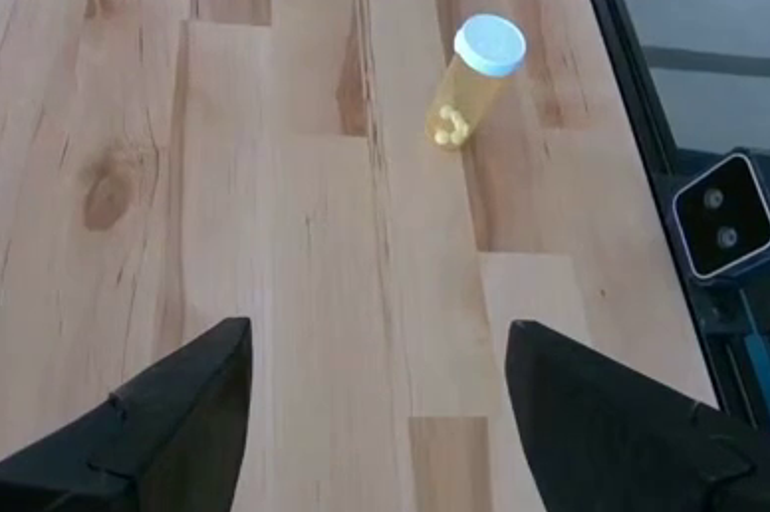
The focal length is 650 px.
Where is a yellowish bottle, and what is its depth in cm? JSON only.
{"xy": [491, 44], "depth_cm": 25.0}
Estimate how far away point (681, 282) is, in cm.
28.8
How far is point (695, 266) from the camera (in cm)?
27.8
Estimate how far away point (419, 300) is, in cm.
26.3
